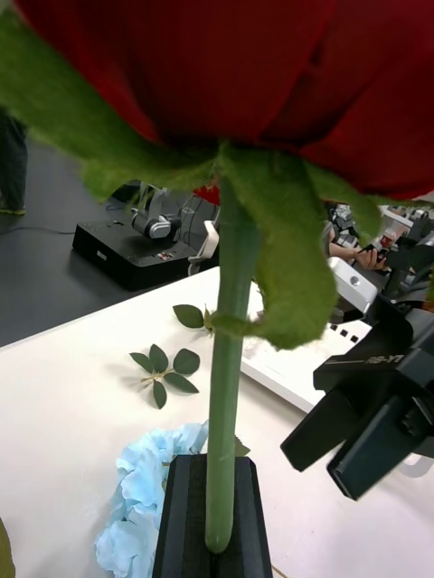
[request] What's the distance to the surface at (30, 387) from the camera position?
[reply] 0.45 meters, roughly.
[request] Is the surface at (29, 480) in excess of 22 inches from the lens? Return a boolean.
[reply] false
